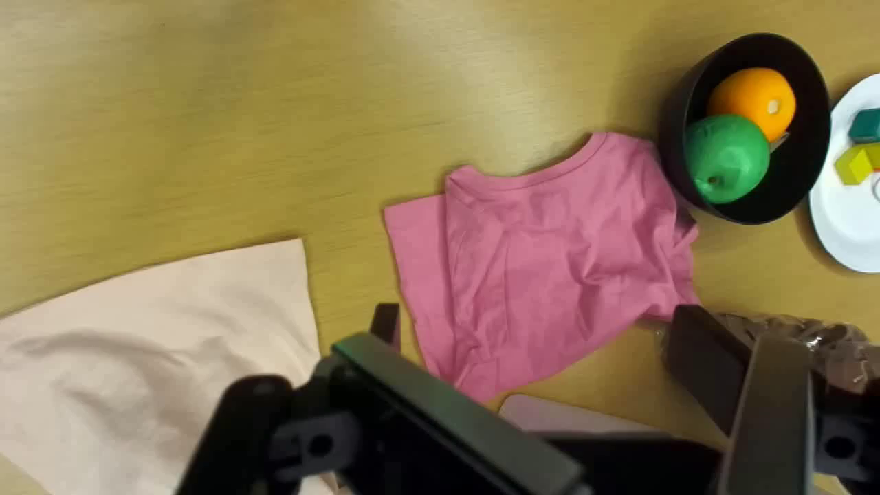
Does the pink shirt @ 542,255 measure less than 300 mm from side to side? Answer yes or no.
Yes
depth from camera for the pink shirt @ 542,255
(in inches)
Approx. 18.9 in
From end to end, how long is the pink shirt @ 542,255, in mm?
Approx. 280 mm
